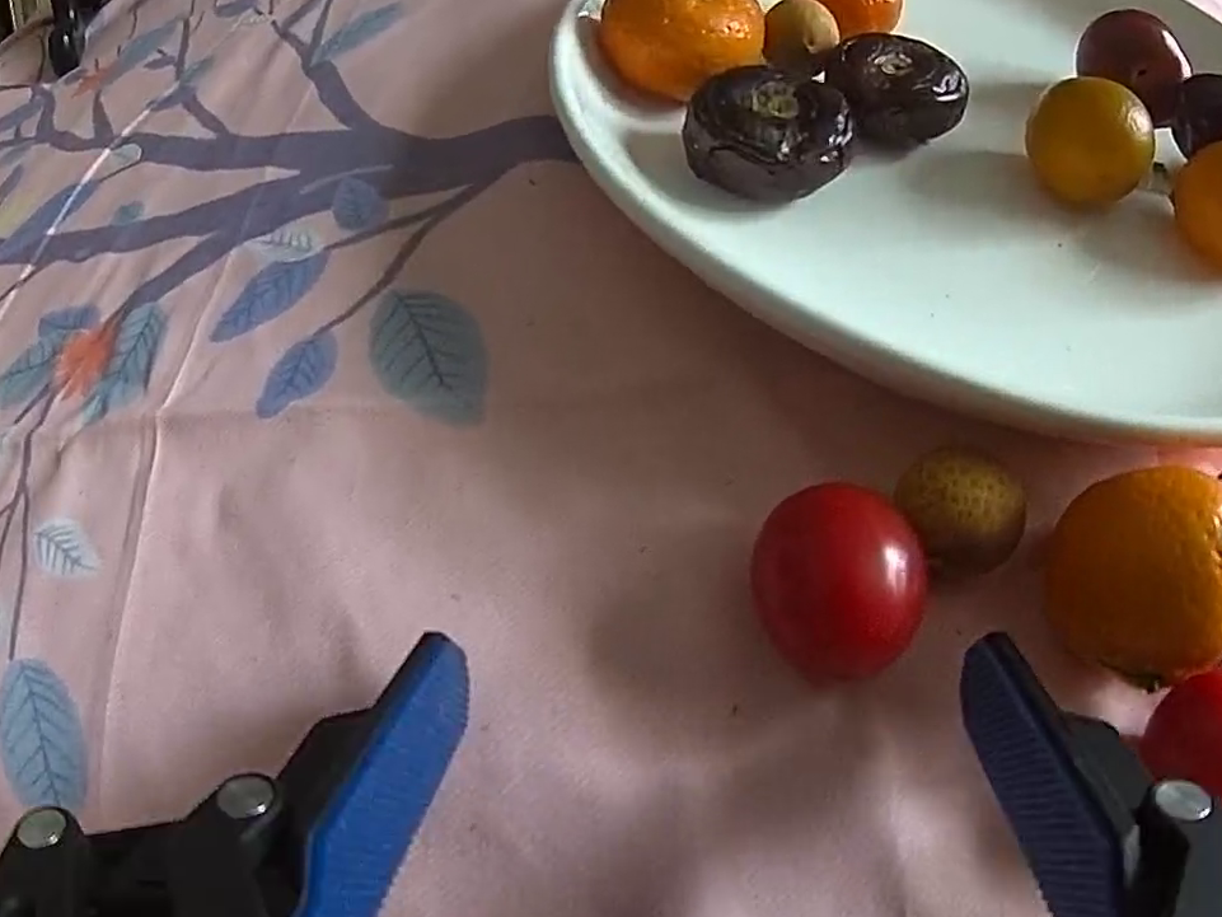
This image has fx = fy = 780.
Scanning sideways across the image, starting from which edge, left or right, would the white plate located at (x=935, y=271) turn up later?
left
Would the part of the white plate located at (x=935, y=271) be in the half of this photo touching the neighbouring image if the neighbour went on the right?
yes
